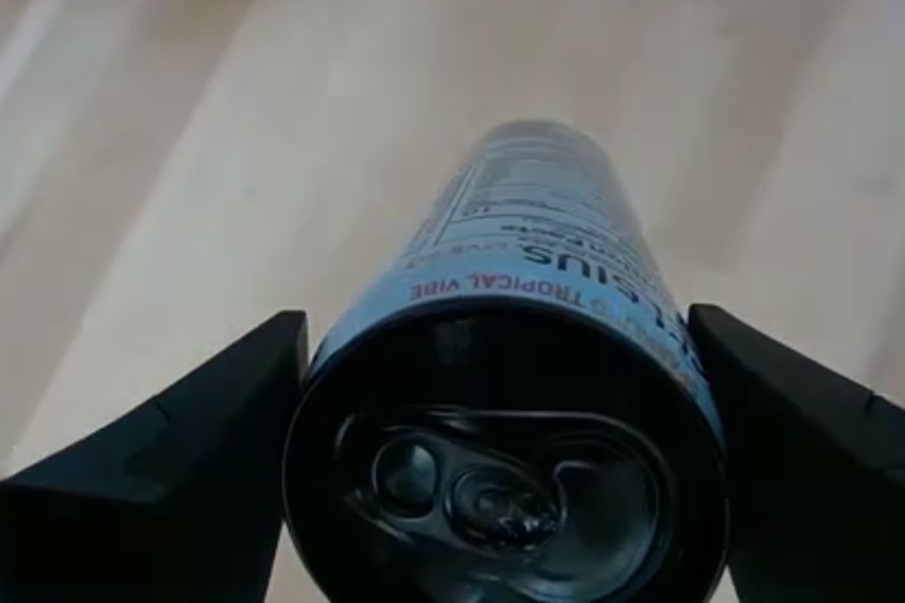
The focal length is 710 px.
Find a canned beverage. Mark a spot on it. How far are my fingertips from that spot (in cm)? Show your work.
Where the fingertips would meet: pixel (469, 341), depth ≈ 11.0 cm
Canned beverage: pixel (508, 438), depth ≈ 8.1 cm
Forward = object depth - fingertip depth = 8.1 - 11.0 = -2.9 cm
Right of the fingertips ≈ 0.2 cm
Down from the fingertips ≈ 0.6 cm
Total distance = √(forward² + right² + down²) = √((-2.9)² + 0.2² + 0.6²) = 3.0 cm
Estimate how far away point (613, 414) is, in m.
0.078
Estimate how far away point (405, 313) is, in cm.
8.0
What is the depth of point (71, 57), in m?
0.342
